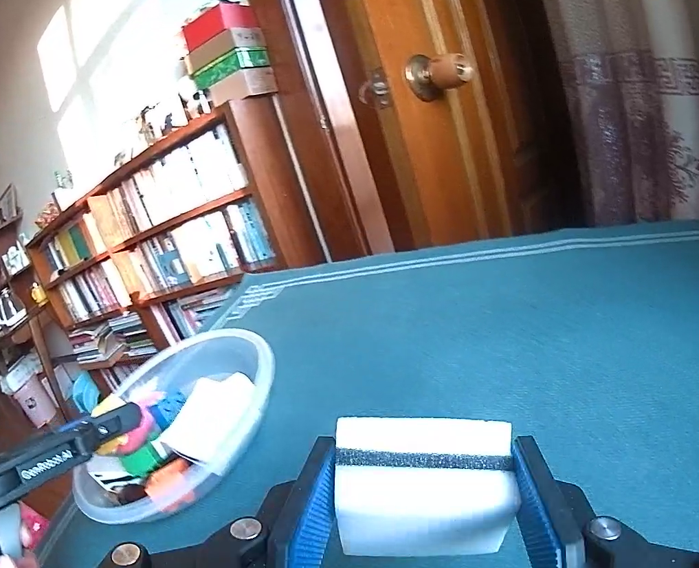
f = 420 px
Q1. Can you tell how far the stacked boxes near (226,56) is from the camera? Roughly is fine.
A1. 108 cm

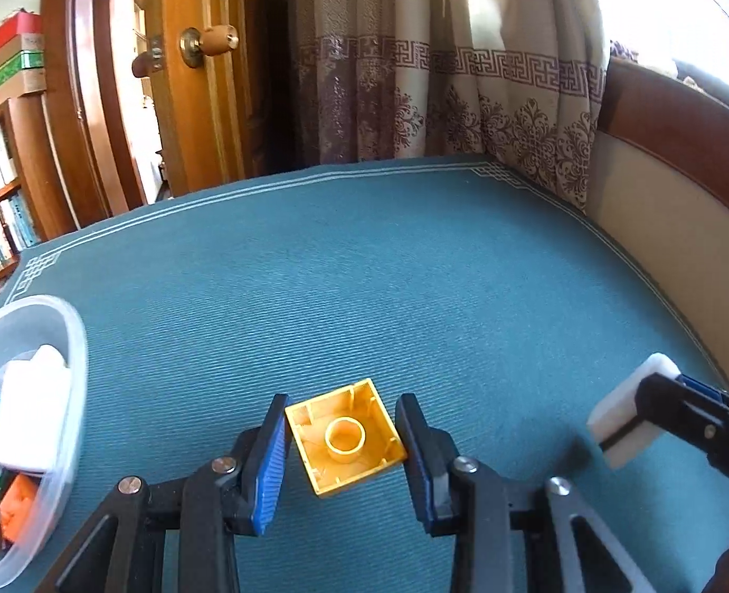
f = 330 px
Q2. Can you tell how far the yellow toy brick near (347,443) is from the camera? Roughly is fine.
A2. 10 cm

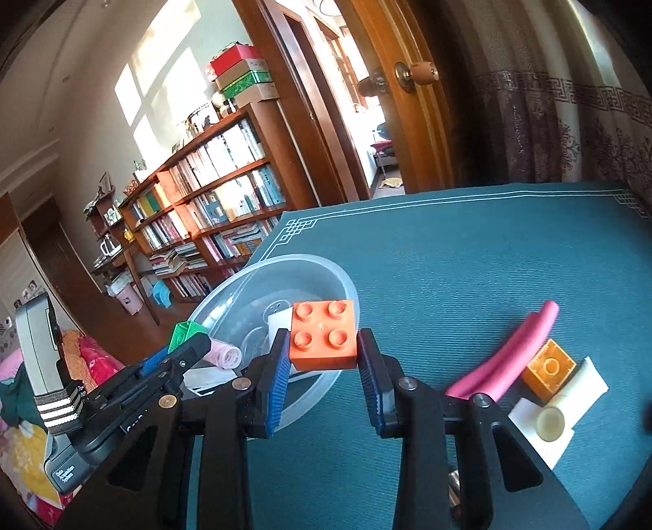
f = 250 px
Q3. Can you tell how far the bent pink foam tube near (505,359) is from the camera? Roughly is fine.
A3. 13 cm

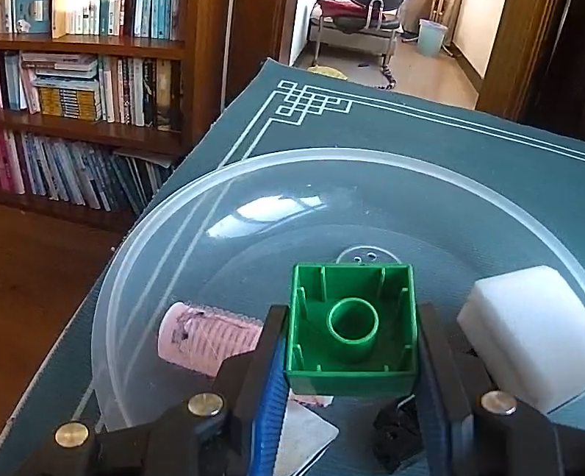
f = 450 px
Q4. Can you tell how far the white wedge near (303,437) is from the camera? Roughly is fine.
A4. 15 cm

